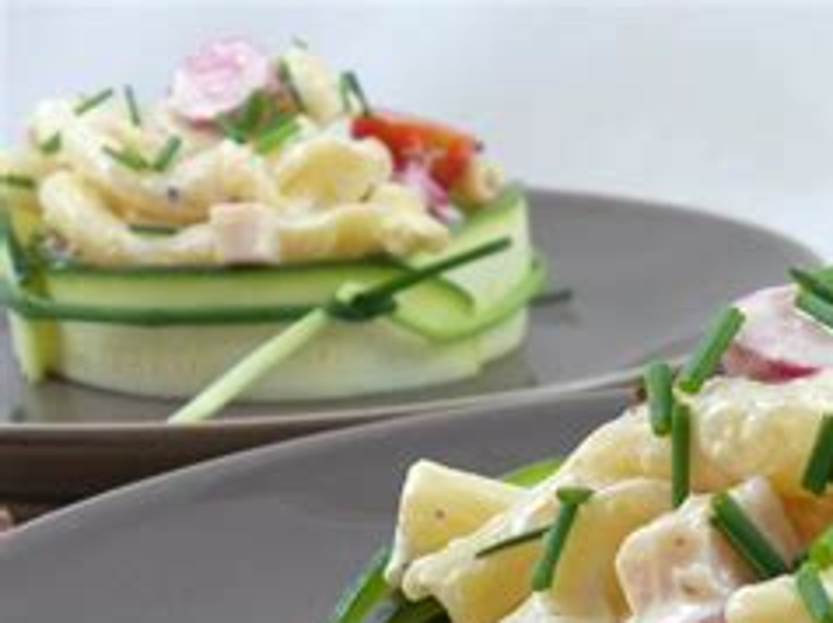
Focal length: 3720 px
Of the spot at pixel (99, 547) and the chive garnish @ (558, 537), which is a longer way from the camera? Answer: The spot at pixel (99, 547).
Need depth of the spot at pixel (789, 362) from the camera. Answer: 36.8 cm.
Can you tell if the spot at pixel (691, 593) is more than 70 cm away from the camera? Yes or no? Answer: No.
Would you say the spot at pixel (789, 365) sits under 22 cm away from the camera? Yes or no? Answer: No.
What's the length of the vector from the chive garnish @ (558, 537) to the spot at pixel (99, 547)? Answer: 11.2 cm.
